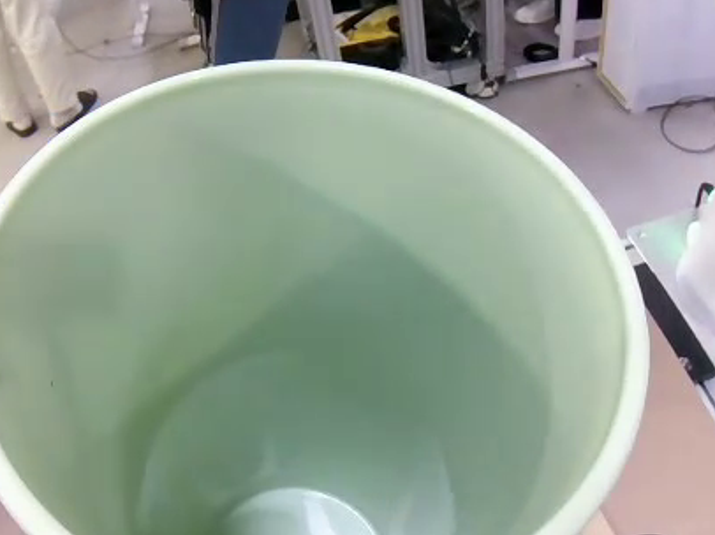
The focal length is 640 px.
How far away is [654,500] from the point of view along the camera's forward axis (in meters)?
0.364

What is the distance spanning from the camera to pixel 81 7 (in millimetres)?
3289

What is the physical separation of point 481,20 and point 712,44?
2.620ft

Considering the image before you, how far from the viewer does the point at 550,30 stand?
7.850ft

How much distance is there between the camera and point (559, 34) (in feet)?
7.137

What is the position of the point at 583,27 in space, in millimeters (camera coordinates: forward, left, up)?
(2266, -881, 936)

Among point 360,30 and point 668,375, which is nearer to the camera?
point 668,375

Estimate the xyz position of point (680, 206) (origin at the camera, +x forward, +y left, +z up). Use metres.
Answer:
(1.737, -0.963, 0.184)

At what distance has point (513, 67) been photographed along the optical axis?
7.182ft

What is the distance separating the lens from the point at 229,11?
0.759ft

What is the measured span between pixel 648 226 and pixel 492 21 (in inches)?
56.53

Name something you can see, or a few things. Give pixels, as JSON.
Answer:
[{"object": "cup", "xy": [287, 373]}]

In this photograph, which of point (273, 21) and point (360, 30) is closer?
point (273, 21)

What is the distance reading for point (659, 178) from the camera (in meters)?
1.816

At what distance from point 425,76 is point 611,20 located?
2.183ft

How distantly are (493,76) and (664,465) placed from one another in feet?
6.221

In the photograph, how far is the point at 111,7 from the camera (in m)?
3.189
